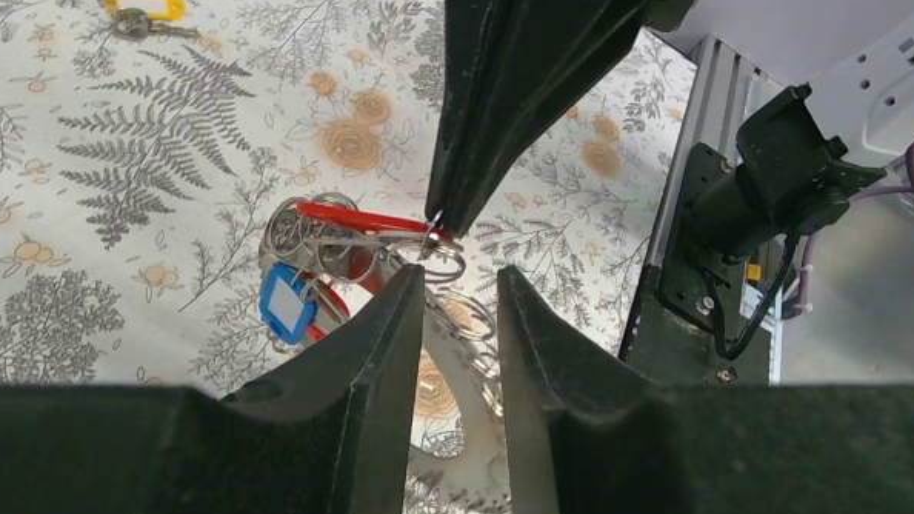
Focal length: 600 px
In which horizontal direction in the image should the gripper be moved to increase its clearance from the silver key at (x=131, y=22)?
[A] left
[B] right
B
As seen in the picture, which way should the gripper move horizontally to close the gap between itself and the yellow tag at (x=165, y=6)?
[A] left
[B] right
A
